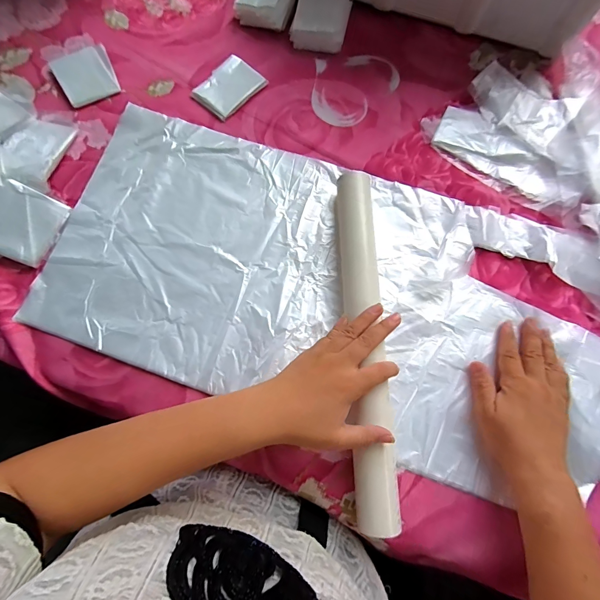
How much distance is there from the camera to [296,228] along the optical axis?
39.6cm

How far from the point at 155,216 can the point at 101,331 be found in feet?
0.48

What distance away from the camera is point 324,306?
14.71 inches

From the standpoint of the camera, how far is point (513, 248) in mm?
382

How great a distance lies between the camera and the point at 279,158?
0.42 metres

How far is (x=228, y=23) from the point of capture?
0.47 metres

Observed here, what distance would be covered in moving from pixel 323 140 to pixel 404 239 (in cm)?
16.9

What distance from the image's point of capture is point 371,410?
1.036 feet

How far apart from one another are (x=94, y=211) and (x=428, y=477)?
474mm

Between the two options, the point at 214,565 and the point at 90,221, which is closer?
the point at 214,565

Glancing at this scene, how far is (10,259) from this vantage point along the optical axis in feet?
1.27

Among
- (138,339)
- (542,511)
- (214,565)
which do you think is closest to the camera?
(214,565)

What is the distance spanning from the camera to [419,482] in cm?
33.0

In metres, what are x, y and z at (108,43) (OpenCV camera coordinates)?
(-0.267, -0.356, 0.459)

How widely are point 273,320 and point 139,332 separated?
149 mm

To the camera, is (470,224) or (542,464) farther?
(470,224)

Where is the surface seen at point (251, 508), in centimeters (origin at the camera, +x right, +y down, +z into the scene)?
(-4.7, 20.2, 31.9)

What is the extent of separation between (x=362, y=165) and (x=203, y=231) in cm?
21.4

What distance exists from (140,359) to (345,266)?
0.807ft

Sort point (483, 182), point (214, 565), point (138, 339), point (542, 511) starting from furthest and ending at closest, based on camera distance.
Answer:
point (483, 182) → point (138, 339) → point (542, 511) → point (214, 565)

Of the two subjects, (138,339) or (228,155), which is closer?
(138,339)

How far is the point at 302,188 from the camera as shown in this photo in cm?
40.8

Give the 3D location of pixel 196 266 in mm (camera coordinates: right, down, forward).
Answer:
(-121, -39, 385)
